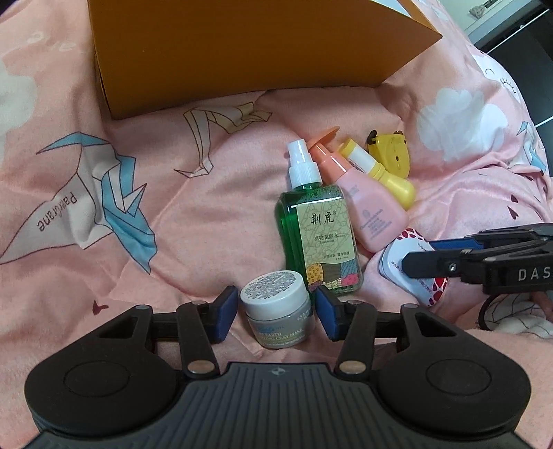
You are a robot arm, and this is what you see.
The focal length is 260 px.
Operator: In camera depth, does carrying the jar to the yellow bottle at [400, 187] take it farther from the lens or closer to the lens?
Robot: Farther
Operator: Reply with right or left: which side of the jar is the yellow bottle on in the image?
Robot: Right
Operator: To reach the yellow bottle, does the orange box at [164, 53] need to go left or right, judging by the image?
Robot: Right
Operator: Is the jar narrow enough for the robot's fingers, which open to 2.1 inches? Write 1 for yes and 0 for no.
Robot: 1
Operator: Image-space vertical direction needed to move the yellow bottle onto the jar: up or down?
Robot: Down
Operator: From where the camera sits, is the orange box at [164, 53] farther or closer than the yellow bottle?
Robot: Closer
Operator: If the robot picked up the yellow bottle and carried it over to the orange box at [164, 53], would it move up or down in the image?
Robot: Up
